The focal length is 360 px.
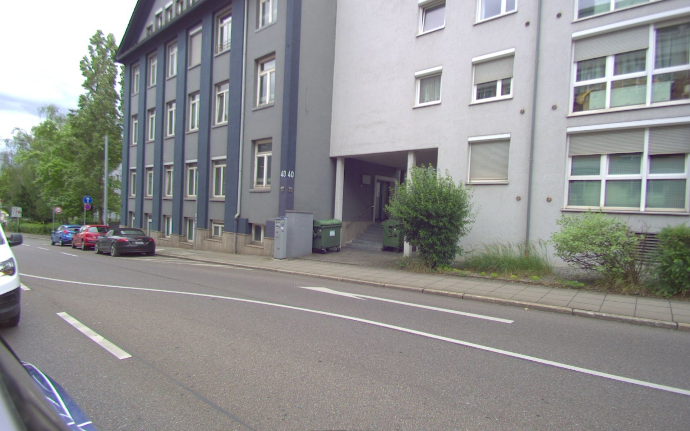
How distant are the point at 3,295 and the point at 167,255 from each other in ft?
45.0

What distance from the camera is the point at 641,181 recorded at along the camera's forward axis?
967 centimetres

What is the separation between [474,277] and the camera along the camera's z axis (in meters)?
9.70

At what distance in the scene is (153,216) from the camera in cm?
2373

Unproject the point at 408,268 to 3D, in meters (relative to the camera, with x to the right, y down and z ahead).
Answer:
(2.14, 1.64, 11.10)

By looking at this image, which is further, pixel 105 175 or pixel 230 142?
pixel 105 175

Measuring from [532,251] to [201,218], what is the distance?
1604 cm

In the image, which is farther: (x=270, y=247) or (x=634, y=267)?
(x=270, y=247)

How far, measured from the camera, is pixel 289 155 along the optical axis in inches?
591

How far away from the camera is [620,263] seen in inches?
318

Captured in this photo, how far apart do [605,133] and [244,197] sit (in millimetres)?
14030

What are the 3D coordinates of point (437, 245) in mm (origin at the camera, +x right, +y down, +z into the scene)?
(2889, 887, 10574)

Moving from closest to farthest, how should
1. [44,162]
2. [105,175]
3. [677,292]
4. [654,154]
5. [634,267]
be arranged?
[677,292], [634,267], [654,154], [105,175], [44,162]

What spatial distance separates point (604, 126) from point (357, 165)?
35.4 ft

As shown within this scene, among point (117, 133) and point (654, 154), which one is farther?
point (117, 133)

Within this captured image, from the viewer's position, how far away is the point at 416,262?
1065 cm

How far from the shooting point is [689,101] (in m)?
8.96

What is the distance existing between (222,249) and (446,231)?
11.8 meters

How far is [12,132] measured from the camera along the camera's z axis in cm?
4795

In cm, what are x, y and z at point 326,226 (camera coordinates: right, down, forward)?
(-56, 52, 1517)

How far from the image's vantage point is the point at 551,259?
35.5 ft

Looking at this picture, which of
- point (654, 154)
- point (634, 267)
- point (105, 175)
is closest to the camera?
point (634, 267)

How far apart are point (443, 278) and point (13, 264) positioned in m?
8.86
